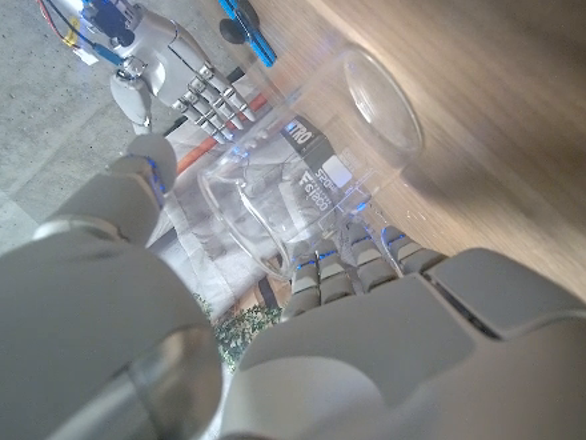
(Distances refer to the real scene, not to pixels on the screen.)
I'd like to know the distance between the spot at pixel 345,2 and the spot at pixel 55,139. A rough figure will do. Somewhere around 1028 mm.
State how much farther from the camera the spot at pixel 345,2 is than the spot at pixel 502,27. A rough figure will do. 58 mm.
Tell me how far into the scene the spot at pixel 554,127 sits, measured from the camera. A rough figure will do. That's 69 mm.
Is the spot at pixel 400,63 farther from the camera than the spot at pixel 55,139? No
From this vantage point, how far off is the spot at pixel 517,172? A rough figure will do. Somewhere near 93 mm.
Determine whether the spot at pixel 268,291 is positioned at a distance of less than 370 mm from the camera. No
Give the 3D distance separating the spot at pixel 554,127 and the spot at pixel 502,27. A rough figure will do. ~27 mm
